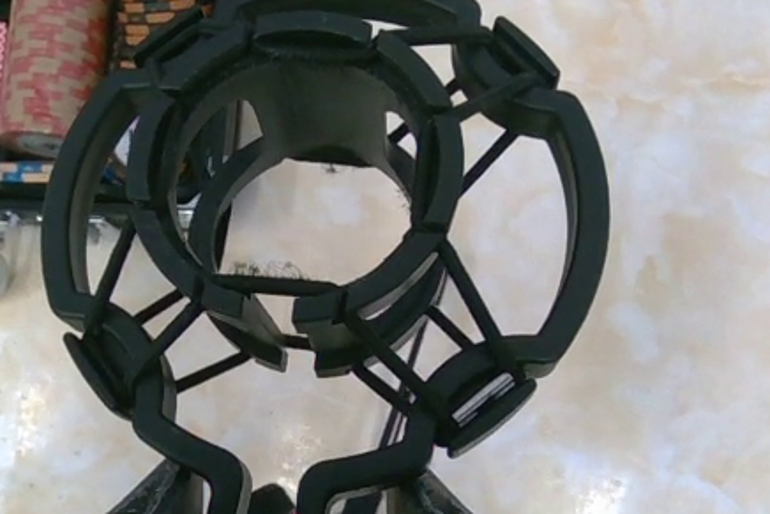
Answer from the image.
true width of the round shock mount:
9.2 centimetres
